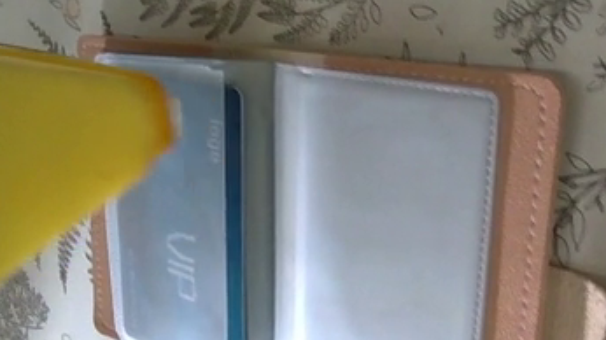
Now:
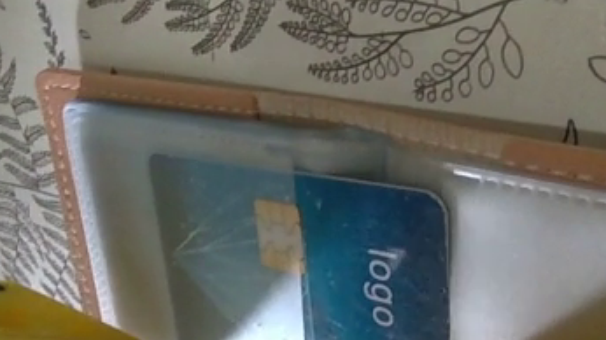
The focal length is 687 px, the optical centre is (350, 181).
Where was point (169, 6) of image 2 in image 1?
[191, 12]
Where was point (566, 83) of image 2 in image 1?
[401, 22]
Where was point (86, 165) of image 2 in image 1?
hidden
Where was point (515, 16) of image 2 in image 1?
out of view
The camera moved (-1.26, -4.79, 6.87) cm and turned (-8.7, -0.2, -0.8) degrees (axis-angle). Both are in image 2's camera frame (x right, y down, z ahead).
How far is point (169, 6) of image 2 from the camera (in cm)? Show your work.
In image 1: (191, 12)
Lens distortion: small
With the camera's turn undone = (191, 12) rotated by (8.7, 0.2, 0.8) degrees = (189, -106)
Shift in y = -106 − 6 = -112 px
Pixels from centre = -106 − 181 = -287 px
Depth = (focal length × move down − pixels from centre × move ahead) / shift = (687 × (-4.79) − (-287) × 6.87) / (-112) = (-3290.73 − (-1971.69)) / (-112) = -1319.04 / (-112) = 11.8 cm
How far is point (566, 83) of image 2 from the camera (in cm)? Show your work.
In image 1: (401, 22)
Lens distortion: small
With the camera's turn undone = (401, 22) rotated by (8.7, 0.2, 0.8) degrees = (409, -92)
Shift in y = -92 − 83 = -175 px
Pixels from centre = -92 − 181 = -273 px
Depth = (focal length × move down − pixels from centre × move ahead) / shift = (687 × (-4.79) − (-273) × 6.87) / (-175) = (-3290.73 − (-1875.51)) / (-175) = -1415.22 / (-175) = 8.1 cm
